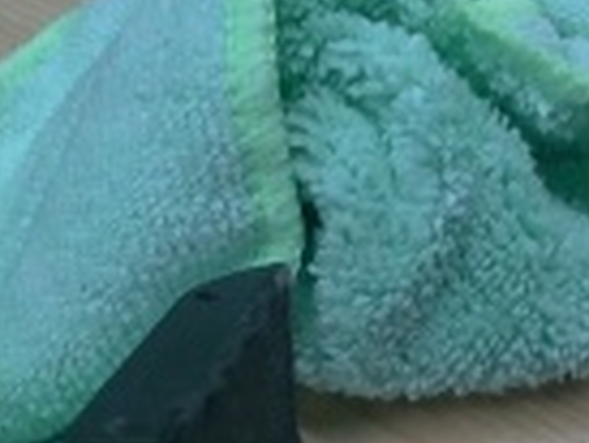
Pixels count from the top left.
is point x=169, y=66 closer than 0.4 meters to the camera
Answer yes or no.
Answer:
yes
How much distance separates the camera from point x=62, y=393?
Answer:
approximately 0.146 meters
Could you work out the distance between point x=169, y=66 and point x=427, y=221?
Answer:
approximately 0.044 meters
